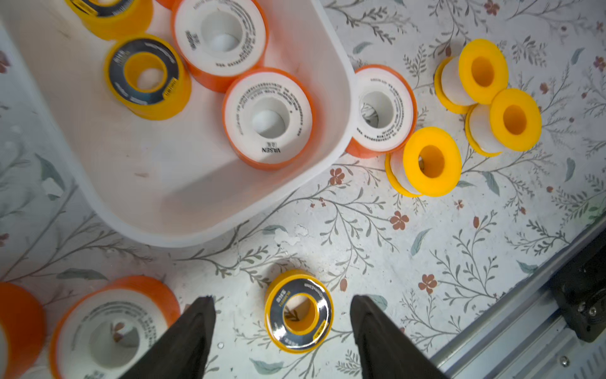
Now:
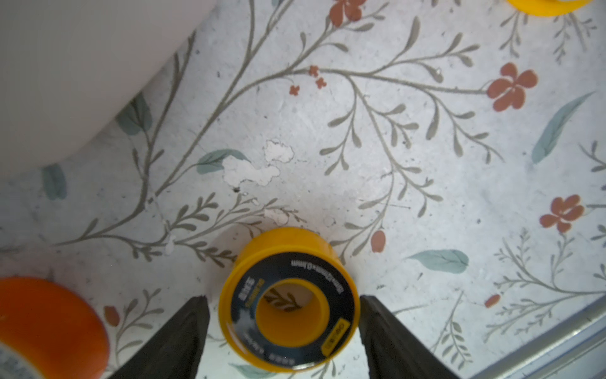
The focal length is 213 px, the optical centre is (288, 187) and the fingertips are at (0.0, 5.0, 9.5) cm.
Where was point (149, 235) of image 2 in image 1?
[228, 262]
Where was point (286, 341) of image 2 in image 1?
[295, 330]
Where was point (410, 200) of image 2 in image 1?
[359, 264]
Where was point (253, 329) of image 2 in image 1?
[279, 323]
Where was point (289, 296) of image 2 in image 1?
[294, 312]
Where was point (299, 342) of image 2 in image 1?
[302, 332]
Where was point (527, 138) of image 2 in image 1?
[408, 243]
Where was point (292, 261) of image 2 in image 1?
[304, 284]
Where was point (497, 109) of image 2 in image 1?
[394, 228]
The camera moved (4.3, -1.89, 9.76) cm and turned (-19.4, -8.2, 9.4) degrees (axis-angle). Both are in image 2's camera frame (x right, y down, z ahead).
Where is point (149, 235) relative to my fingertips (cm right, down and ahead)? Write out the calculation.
In image 1: (228, 262)
Lens distortion: small
With the camera's turn undone = (228, 262) rotated by (19.4, 8.2, -9.4) degrees = (269, 192)
Parallax in x = 269 - 149 = 120 px
Pixels from centre = 269 - 288 = -19 px
Depth = (focal length * move right - pixels from centre * move ahead) / parallax = (213 * 4.3 - (-19) * 9.76) / 120 = (915.9 - (-185.44)) / 120 = 1101.34 / 120 = 9.2 cm
Right of the camera: about -6.0 cm
Down from the camera: about 1.9 cm
From the fingertips = (right, down, depth) - fingertips = (-6.0, 1.9, 9.2) - (0.0, 5.0, 9.5) = (-6.0, -3.1, -0.3) cm
If I closed now, would that point be between the fingertips? no
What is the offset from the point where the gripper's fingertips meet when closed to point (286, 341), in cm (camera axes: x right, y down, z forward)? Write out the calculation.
In image 1: (295, 330)
Lens distortion: small
With the camera's turn undone = (295, 330) rotated by (19.4, 8.2, -9.4) degrees = (338, 239)
Parallax in y = 239 - 341 = -102 px
Pixels from centre = 239 - 187 = 52 px
Depth = (focal length * move down - pixels from centre * move ahead) / parallax = (213 * (-1.89) - 52 * 9.76) / (-102) = (-402.57 - 507.52) / (-102) = -910.09 / (-102) = 8.9 cm
Right of the camera: about -0.1 cm
Down from the camera: about 6.1 cm
From the fingertips = (right, down, depth) - fingertips = (-0.1, 6.1, 8.9) - (0.0, 5.0, 9.5) = (-0.1, 1.1, -0.6) cm
If I closed now, would that point be between the fingertips? yes
